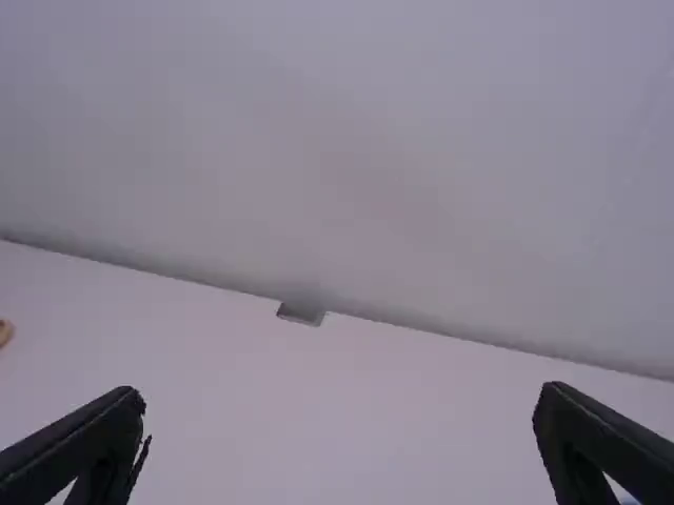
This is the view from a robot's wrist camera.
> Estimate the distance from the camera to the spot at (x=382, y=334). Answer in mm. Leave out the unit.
543
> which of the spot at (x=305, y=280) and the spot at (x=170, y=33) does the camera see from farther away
spot at (x=305, y=280)
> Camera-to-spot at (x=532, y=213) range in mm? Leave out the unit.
433
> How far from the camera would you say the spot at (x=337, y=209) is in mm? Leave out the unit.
504
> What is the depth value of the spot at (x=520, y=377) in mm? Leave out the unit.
487
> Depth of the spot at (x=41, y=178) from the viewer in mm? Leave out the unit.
630
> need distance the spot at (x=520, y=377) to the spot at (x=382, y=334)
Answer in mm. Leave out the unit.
173
